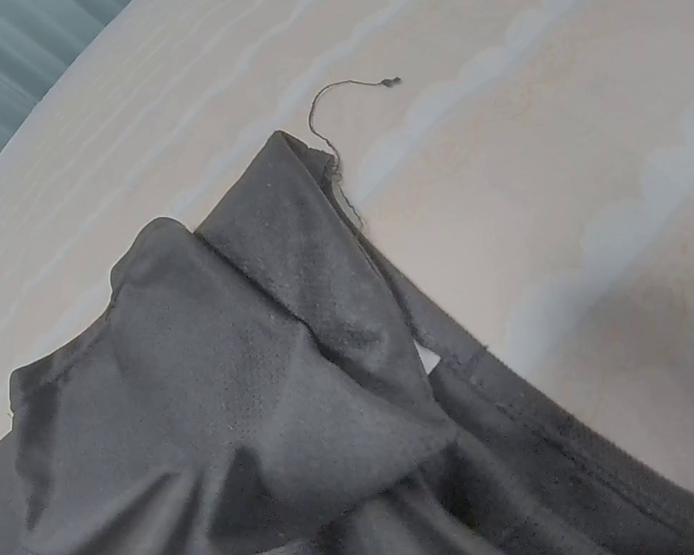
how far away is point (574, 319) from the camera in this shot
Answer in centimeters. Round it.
9 cm
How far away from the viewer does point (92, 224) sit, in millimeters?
219 mm
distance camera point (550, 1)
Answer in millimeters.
132 mm
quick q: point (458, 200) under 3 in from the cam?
no
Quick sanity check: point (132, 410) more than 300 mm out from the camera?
no
